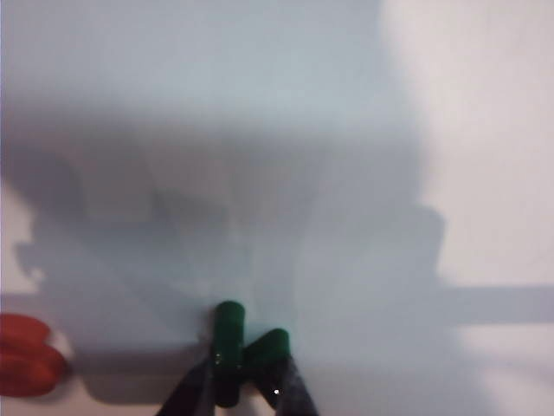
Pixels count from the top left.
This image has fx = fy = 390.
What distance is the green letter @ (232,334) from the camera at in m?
About 0.087 m

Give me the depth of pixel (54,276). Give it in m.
About 0.083 m

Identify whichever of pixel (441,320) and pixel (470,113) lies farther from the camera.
Pixel (441,320)

